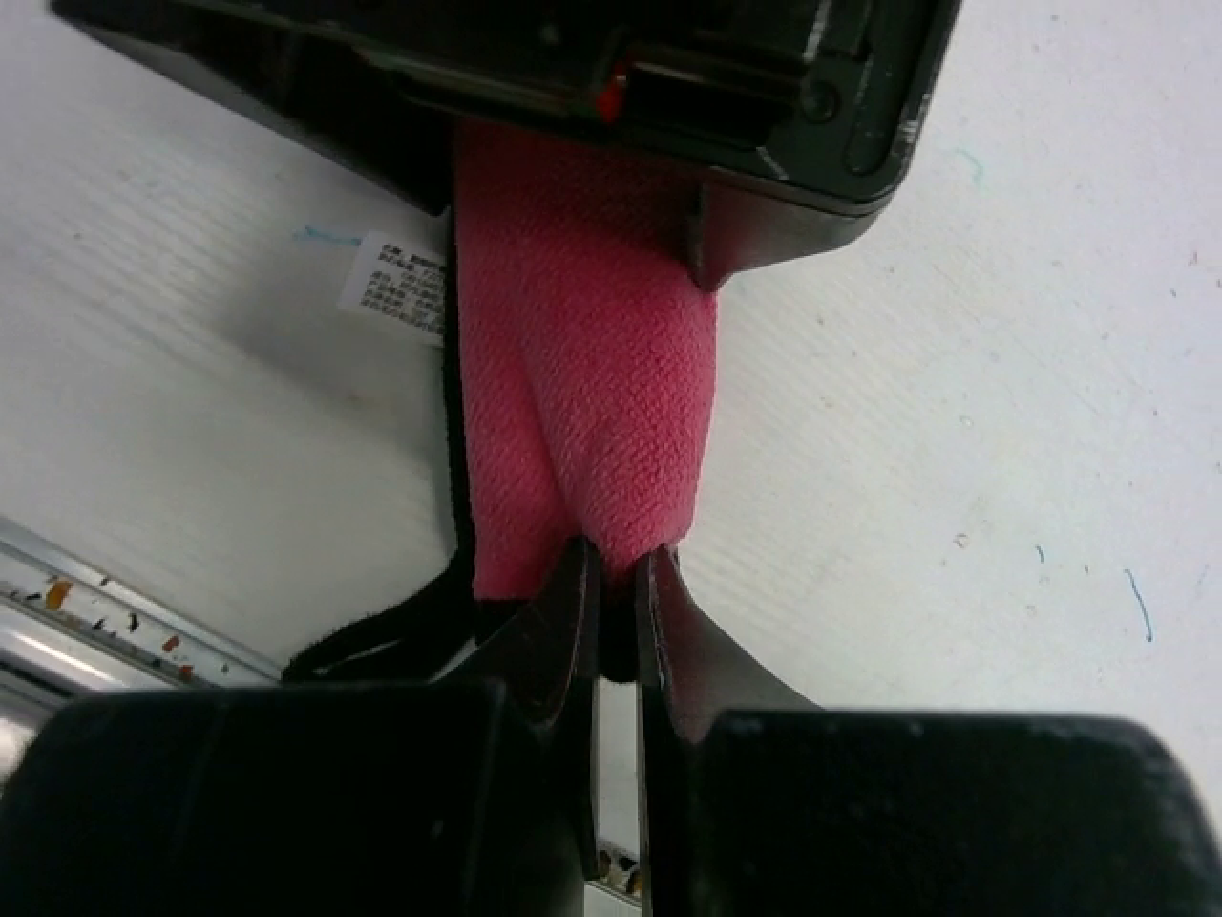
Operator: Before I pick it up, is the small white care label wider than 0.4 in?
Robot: yes
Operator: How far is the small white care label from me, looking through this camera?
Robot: 6.7 in
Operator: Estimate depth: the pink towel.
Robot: 5.4 in
